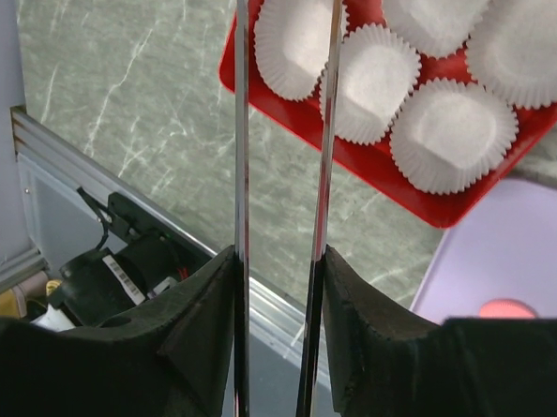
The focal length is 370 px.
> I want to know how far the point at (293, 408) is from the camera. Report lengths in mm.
520
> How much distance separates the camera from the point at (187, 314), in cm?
8.3
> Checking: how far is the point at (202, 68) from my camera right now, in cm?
34.9
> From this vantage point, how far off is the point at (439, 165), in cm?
27.5
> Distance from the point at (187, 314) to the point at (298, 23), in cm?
26.2
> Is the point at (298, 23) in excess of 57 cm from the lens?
Nope.
